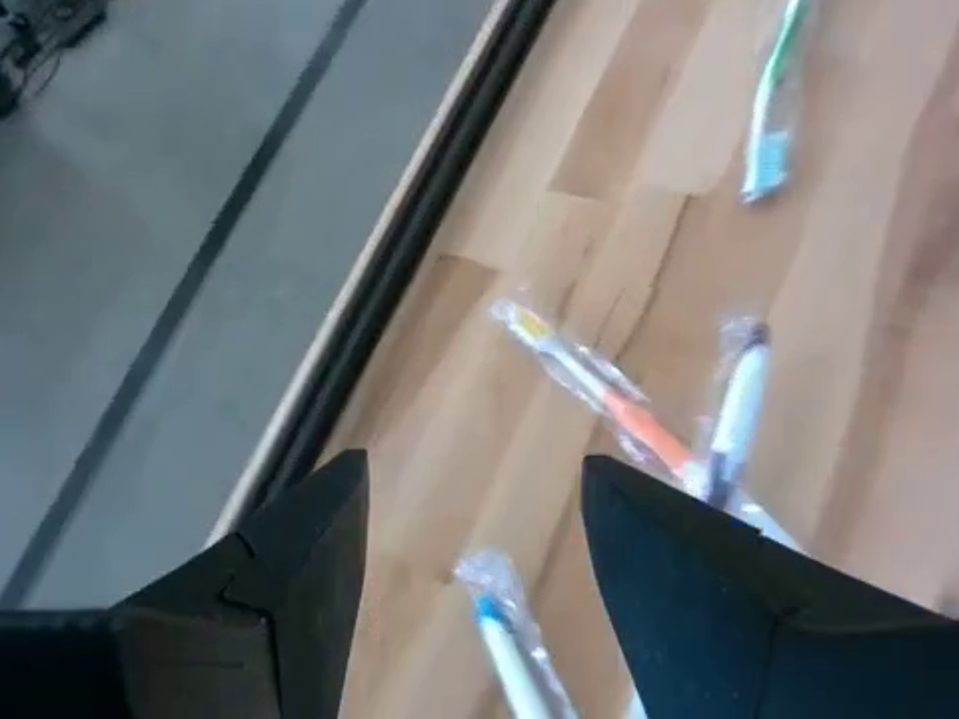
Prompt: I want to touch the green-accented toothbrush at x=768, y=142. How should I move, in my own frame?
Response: The three-part move needed to put the fingertips on the green-accented toothbrush at x=768, y=142 is 16.2 centimeters to the right, 5.1 centimeters up and 23.9 centimeters forward.

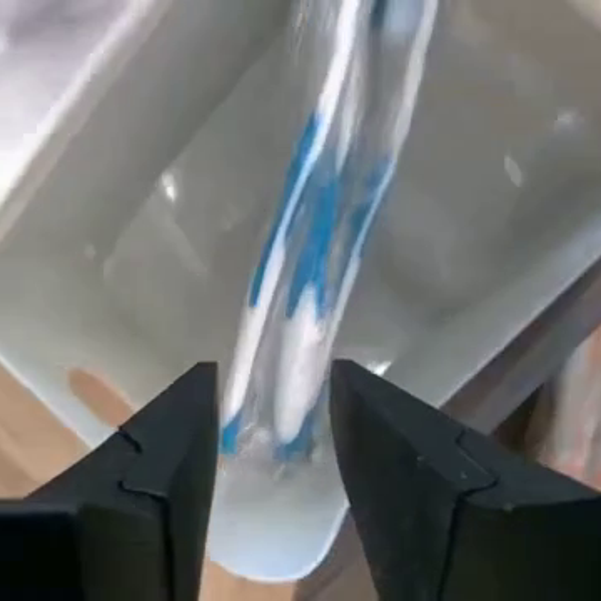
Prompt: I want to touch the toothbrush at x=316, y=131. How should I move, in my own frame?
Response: The three-part move needed to put the fingertips on the toothbrush at x=316, y=131 is 1.3 centimeters to the right, 4.5 centimeters up and 6.7 centimeters forward.

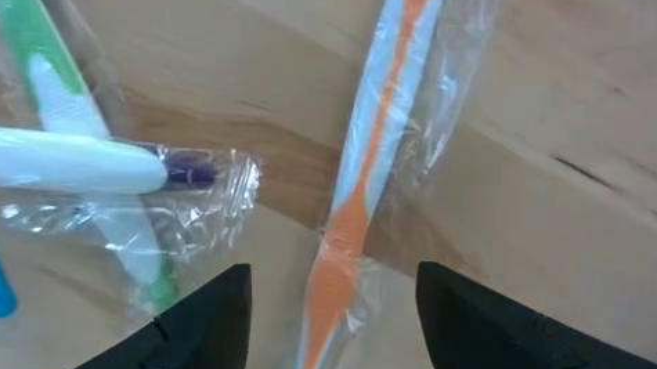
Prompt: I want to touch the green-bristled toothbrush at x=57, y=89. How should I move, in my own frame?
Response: The three-part move needed to put the fingertips on the green-bristled toothbrush at x=57, y=89 is 6.9 centimeters to the left, 4.5 centimeters up and 1.5 centimeters forward.

